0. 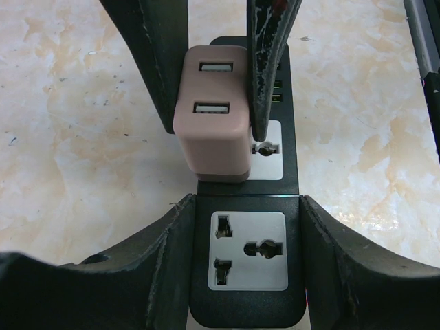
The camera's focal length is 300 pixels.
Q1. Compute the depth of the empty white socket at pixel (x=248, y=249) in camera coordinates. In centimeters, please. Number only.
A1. 13.1

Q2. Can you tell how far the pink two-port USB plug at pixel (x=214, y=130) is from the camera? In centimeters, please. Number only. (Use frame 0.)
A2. 9.9

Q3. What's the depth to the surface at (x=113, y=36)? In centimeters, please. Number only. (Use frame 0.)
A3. 24.1

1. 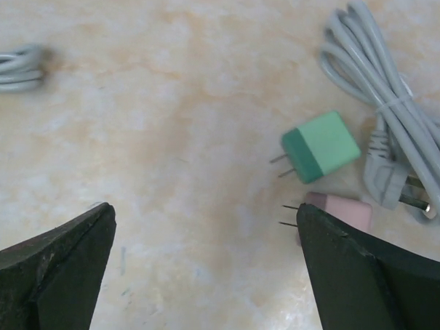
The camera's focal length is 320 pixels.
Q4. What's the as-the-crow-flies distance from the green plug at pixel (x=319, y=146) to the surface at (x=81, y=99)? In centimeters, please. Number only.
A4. 21.9

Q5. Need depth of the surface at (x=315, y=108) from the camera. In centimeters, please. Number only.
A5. 26.1

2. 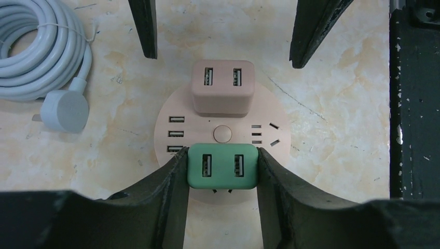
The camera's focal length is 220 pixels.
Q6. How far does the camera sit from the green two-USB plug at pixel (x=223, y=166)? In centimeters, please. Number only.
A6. 12.4

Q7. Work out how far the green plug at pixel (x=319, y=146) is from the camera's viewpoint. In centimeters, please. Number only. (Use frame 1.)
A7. 23.0

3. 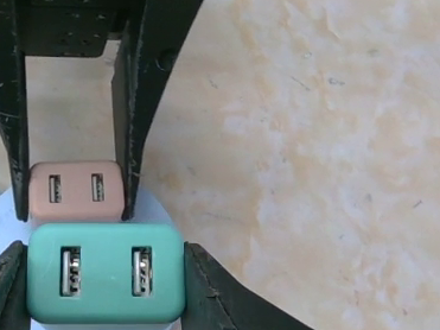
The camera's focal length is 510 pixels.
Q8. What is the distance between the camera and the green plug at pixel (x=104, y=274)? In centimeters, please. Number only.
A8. 12.4

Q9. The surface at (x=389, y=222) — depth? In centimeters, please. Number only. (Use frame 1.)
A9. 24.0

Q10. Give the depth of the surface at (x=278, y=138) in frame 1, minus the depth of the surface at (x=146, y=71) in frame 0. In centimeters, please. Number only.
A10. 16.7

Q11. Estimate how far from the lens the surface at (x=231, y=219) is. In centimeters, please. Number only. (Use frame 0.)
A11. 13.5

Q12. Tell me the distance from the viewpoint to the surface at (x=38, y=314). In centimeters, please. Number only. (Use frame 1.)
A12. 8.1

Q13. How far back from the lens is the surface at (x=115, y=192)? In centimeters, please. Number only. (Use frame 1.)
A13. 27.8

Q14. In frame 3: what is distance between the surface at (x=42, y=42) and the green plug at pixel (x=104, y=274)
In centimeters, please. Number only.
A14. 13.7

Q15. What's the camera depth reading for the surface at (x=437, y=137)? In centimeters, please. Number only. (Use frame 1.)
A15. 20.6

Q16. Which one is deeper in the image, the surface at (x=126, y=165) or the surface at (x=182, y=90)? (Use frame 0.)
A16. surface at (x=126, y=165)

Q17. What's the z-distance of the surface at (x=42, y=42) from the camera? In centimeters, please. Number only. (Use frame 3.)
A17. 22.2

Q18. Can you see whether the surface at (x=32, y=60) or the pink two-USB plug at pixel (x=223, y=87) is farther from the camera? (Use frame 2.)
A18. surface at (x=32, y=60)

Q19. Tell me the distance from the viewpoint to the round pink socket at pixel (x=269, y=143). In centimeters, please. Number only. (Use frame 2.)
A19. 17.6

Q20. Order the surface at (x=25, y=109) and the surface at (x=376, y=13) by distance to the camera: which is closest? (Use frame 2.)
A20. surface at (x=25, y=109)

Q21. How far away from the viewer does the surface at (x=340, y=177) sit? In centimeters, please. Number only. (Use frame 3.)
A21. 33.0

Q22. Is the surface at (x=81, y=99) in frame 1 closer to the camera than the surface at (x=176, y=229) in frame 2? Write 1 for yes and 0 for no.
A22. 0

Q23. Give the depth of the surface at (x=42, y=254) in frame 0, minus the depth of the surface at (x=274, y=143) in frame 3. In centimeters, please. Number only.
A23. -15.9

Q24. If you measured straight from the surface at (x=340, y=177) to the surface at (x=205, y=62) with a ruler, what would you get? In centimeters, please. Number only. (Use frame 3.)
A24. 11.0

